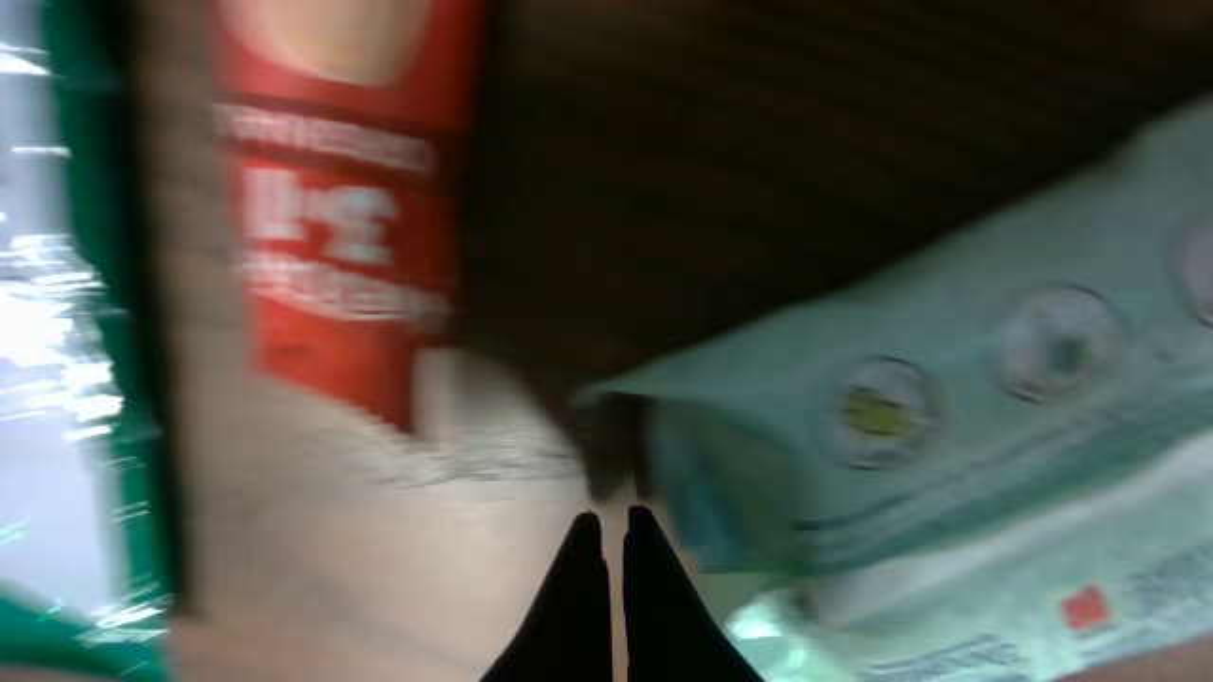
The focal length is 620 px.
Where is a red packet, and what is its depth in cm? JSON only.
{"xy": [343, 110], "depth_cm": 6.7}
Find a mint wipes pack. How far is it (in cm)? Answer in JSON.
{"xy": [933, 444], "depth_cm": 7.3}
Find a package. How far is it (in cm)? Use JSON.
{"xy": [82, 567], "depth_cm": 9.5}
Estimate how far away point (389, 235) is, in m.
0.072
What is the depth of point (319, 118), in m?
0.068
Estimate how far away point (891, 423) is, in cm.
7.3
